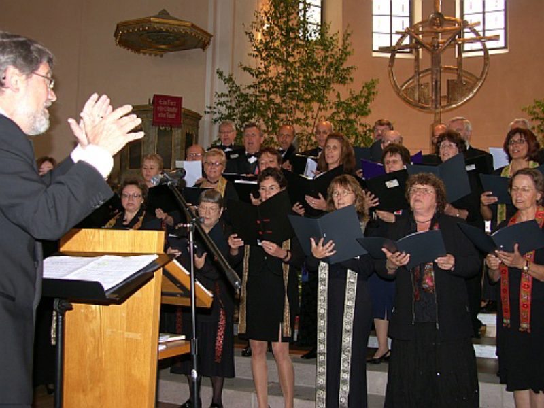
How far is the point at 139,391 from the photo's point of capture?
8.01 feet

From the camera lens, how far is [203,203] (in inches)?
190

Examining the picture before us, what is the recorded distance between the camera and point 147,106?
391 inches

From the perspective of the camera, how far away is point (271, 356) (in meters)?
5.52

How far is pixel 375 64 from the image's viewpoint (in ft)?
49.0

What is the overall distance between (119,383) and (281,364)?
6.95 feet

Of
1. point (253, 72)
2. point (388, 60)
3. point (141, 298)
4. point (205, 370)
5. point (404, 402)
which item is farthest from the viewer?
point (388, 60)

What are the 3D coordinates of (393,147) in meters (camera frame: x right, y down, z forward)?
(0.97, -0.45, 5.35)

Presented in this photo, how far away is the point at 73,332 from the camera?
2.55 m

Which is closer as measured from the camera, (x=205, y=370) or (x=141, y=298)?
(x=141, y=298)

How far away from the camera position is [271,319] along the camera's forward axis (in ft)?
14.7

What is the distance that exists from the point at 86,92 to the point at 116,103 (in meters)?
0.57

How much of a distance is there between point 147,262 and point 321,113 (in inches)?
435

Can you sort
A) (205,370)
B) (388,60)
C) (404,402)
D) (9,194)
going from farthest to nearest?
(388,60) > (205,370) > (404,402) > (9,194)

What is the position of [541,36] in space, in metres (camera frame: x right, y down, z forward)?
(5.63, -3.50, 13.94)

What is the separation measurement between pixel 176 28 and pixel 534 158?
6007mm

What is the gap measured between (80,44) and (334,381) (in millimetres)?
8685

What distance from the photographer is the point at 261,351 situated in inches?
178

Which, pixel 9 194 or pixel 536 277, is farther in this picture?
pixel 536 277

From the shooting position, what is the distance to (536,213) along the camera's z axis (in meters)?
4.18

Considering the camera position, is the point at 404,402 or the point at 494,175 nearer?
the point at 404,402

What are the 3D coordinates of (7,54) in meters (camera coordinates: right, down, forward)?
(-0.78, -0.44, 1.97)

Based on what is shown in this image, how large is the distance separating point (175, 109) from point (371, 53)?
21.6 ft
